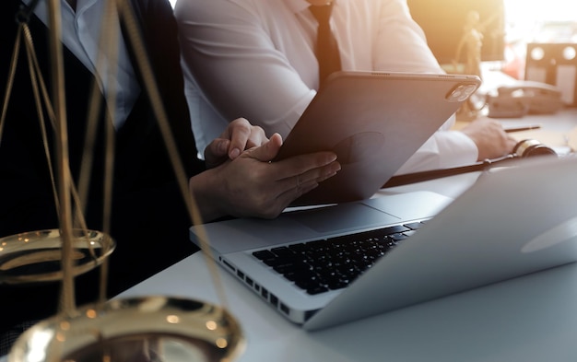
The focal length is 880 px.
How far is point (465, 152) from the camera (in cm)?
125.5
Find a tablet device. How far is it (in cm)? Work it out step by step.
Position in the image: (371, 125)
Opposite edges: (276, 158), (475, 75)
Size in the image = sqrt((475 - 276)^2 + (158 - 75)^2) = 216 px
Actual size: about 22.1 cm
Distance from the camera = focal length * actual size / size in the image = 880 * 22.1 / 216 = 90.0 cm
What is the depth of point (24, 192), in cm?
93.2
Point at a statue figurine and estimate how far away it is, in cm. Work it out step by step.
Position in the image: (471, 59)
Opposite edges: (466, 120), (473, 11)
Size in the image = sqrt((473 - 466)^2 + (120 - 11)^2) = 109 px
Actual size: about 22.7 cm
Distance from the camera = focal length * actual size / size in the image = 880 * 22.7 / 109 = 183.3 cm
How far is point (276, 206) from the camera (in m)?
0.90
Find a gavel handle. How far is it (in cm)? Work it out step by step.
Position in the image: (442, 172)
Opposite edges: (382, 185), (516, 156)
Size in the image = sqrt((516 - 382)^2 + (185 - 156)^2) = 137 px
Actual size: about 17.9 cm
Distance from the camera = focal length * actual size / size in the image = 880 * 17.9 / 137 = 115.0 cm
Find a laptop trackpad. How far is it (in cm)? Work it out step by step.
Position in the image: (343, 217)
Opposite edges: (287, 216), (397, 217)
Size in the image = sqrt((397 - 287)^2 + (217 - 216)^2) = 110 px
Actual size: about 11.4 cm
Distance from the camera = focal length * actual size / size in the image = 880 * 11.4 / 110 = 91.2 cm
